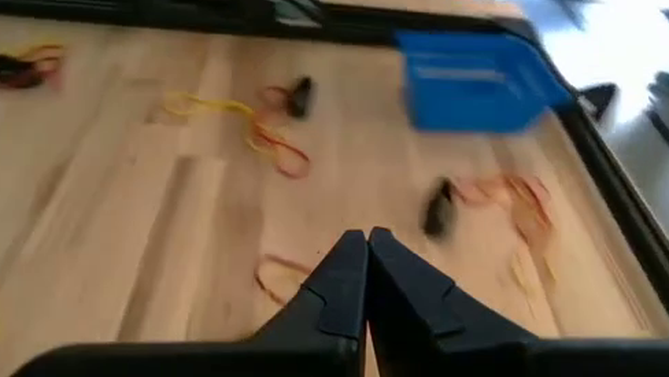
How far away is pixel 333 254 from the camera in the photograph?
8.7 cm

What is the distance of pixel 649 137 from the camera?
193.5 cm

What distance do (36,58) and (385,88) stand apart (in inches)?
15.45

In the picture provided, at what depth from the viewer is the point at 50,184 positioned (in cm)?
36.9

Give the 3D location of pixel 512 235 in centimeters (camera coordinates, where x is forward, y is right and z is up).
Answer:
(38.6, 15.3, -4.0)

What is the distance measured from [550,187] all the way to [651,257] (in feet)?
0.32

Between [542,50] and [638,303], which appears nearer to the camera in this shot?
[638,303]

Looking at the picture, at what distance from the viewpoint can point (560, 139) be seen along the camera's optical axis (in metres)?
0.48

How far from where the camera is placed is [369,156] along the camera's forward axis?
432mm

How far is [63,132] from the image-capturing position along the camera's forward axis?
41.0 cm

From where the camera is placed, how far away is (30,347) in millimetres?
283

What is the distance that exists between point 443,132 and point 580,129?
0.504ft

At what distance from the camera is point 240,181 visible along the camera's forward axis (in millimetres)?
394

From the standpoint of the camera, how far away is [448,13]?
623 millimetres

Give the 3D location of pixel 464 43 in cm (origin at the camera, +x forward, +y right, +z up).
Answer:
(49.4, 14.5, 16.3)

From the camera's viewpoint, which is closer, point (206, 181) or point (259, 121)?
point (206, 181)

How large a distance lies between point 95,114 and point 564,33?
2.71 metres

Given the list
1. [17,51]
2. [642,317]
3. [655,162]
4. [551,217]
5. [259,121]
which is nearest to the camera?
[642,317]

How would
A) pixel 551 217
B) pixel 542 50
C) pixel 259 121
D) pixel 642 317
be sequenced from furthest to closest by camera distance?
pixel 542 50, pixel 259 121, pixel 551 217, pixel 642 317

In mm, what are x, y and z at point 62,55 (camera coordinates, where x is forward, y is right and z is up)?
(489, -307, 150)

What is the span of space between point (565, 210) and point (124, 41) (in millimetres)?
514

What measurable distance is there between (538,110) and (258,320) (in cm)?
32.6

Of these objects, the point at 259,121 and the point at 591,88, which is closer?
the point at 259,121
